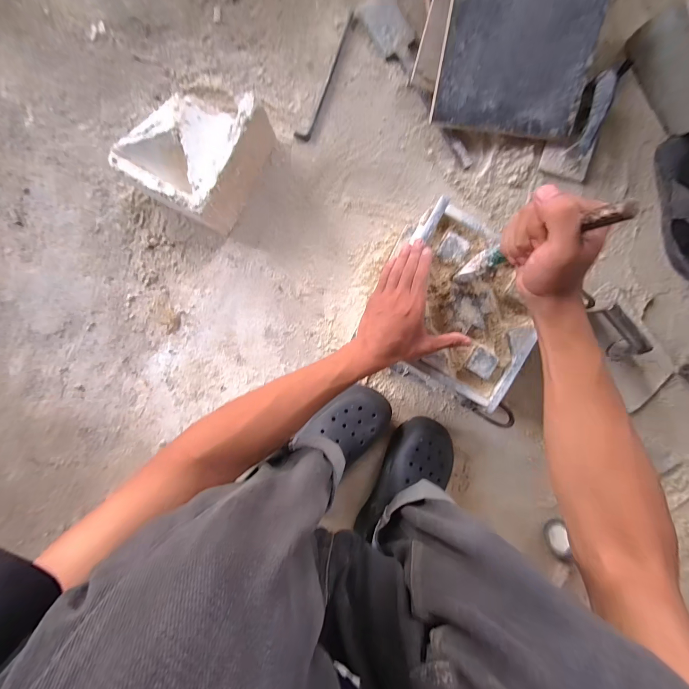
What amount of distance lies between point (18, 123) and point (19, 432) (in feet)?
1.845

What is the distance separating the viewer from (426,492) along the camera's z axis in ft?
1.364

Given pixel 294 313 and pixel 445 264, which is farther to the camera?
pixel 294 313

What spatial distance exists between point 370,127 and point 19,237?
682mm

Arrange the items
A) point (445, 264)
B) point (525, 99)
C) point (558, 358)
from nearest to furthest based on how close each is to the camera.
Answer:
1. point (558, 358)
2. point (445, 264)
3. point (525, 99)

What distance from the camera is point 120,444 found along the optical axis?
567mm

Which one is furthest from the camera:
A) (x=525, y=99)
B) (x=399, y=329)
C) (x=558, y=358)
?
(x=525, y=99)

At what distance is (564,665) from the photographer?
144 mm

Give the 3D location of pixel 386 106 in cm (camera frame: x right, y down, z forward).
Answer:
(7.5, -42.7, 54.1)

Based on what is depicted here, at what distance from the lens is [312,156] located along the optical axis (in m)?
0.545

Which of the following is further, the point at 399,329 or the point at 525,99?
the point at 525,99

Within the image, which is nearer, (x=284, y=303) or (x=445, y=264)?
(x=445, y=264)

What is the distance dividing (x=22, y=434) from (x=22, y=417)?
0.103 feet

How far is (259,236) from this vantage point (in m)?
0.547

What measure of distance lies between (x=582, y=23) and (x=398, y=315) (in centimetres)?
56.4

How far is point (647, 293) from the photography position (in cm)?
56.9

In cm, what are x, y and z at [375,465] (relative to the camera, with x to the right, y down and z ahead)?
(6.0, 23.2, 57.7)

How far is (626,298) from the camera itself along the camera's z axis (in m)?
0.567

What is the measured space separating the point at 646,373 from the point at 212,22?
1.034m

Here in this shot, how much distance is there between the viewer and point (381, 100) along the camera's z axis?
0.541m

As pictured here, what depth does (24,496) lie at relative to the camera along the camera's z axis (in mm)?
576

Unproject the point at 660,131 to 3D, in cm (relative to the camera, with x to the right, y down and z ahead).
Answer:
(58.2, -39.2, 55.3)

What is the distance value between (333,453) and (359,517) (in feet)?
0.886
